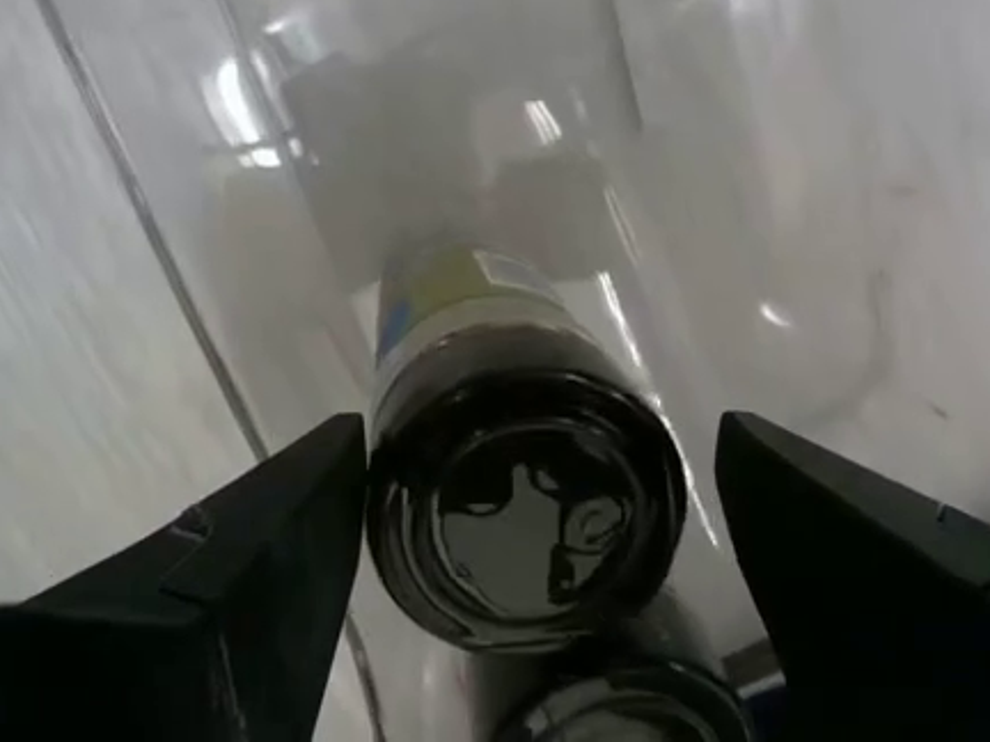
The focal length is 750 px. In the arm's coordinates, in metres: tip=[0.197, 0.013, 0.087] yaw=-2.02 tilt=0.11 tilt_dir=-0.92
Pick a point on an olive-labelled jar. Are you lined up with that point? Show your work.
Olive-labelled jar: at (525, 502)
Where the gripper would land: (561, 455)
Error right in the image ≈ -0.006 m
Error up in the image ≈ -0.002 m
Image right, in the arm's axes = (cos(yaw), sin(yaw)) = (cos(-2.02), sin(-2.02)) = (-0.434, -0.901)
Image up, in the arm's axes = (-sin(yaw), cos(yaw)) = (0.901, -0.434)
Move = error right × image right + error up × image up = -0.006 × (-0.434, -0.901) + (-0.002) × (0.901, -0.434) = (0.001, 0.006) m
Target = tip + move = (0.197, 0.013) + (0.001, 0.006) = (0.198, 0.019) m
Distance to move = √(0.001² + 0.006²) = 0.006 m
Lined up (within 0.02 m)? 0.006 < 0.02, so yes
